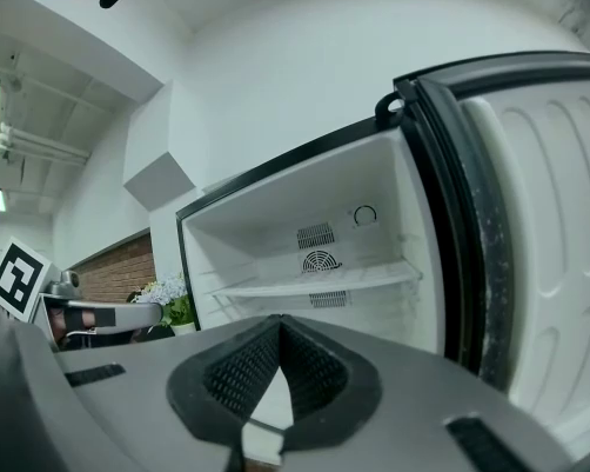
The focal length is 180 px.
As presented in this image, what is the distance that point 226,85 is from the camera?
0.746m

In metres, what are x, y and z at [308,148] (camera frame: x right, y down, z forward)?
(0.016, -0.098, 0.188)

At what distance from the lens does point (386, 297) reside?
344 millimetres

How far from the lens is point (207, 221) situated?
30.4 centimetres

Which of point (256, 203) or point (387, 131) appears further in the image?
point (256, 203)

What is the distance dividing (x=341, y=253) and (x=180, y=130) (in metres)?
0.848

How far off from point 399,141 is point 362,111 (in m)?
0.624

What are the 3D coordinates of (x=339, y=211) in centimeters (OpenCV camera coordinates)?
(9.5, -5.3, 37.5)

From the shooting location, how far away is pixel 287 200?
0.288 metres

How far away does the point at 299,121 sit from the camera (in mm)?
656

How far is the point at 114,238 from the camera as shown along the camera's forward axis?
98.8 cm

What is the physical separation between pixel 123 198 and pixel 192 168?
86.2cm

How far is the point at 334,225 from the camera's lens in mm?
382

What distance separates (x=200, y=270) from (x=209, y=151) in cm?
68.9

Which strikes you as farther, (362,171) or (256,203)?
(256,203)

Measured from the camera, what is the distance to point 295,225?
42.0cm

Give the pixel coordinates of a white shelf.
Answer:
[314,283]

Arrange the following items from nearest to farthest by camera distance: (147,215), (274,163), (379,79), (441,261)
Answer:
1. (441,261)
2. (274,163)
3. (379,79)
4. (147,215)
